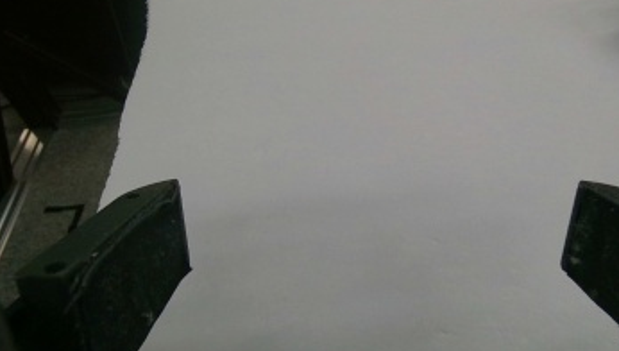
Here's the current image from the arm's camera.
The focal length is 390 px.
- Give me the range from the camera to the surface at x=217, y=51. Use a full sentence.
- The estimated depth of the surface at x=217, y=51 from the camera is 269 mm.
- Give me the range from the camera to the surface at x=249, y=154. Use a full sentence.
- The estimated depth of the surface at x=249, y=154 from the camera is 196 mm.
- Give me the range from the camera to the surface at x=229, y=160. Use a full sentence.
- The estimated depth of the surface at x=229, y=160 from the camera is 194 mm.
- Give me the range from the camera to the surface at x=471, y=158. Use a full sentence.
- The estimated depth of the surface at x=471, y=158 from the camera is 183 mm.
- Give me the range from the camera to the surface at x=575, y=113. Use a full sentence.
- The estimated depth of the surface at x=575, y=113 from the camera is 201 mm.
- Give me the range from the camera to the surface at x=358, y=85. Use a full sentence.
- The estimated depth of the surface at x=358, y=85 from the camera is 231 mm.
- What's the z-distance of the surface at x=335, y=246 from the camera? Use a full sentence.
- Measured from the camera, the surface at x=335, y=246 is 155 mm away.
